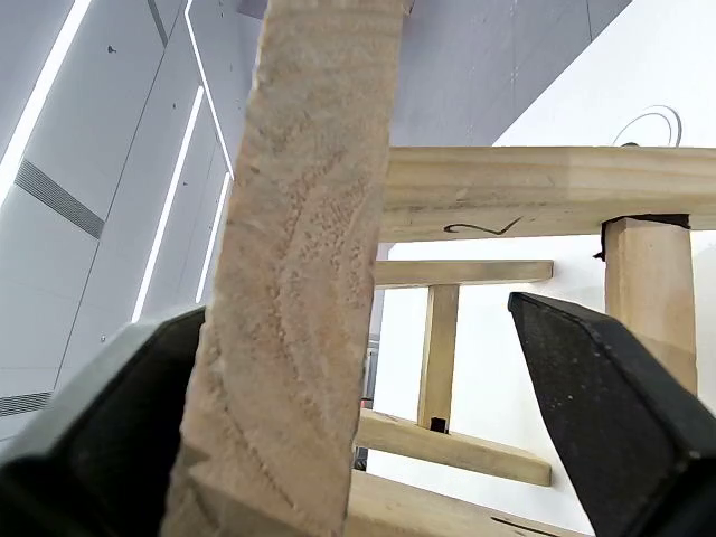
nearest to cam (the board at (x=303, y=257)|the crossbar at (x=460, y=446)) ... The board
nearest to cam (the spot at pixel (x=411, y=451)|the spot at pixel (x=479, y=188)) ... The spot at pixel (x=479, y=188)
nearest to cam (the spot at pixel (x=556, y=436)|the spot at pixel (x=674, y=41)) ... The spot at pixel (x=556, y=436)
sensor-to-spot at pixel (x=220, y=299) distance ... 7 centimetres
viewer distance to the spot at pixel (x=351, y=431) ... 7 centimetres
